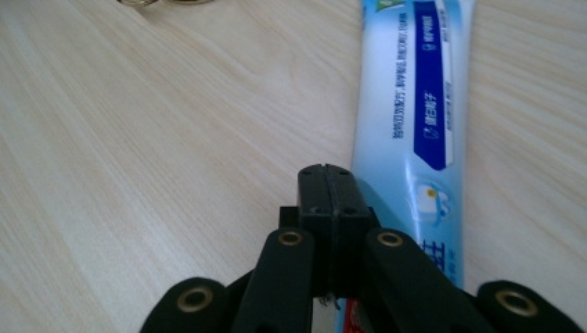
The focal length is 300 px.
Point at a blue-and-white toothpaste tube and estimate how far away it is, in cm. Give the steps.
Position in the image: (409, 154)
Opposite edges: (354, 139), (463, 143)
Apparent size = √((463 − 354)² + (143 − 139)²) = 109 px
Physical size ≈ 4.0 cm
Depth = focal length × physical size ÷ apparent size = 300 × 4.0 ÷ 109 = 11.0 cm
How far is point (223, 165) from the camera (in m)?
0.145
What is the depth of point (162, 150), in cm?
15.3
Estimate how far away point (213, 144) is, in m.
0.150
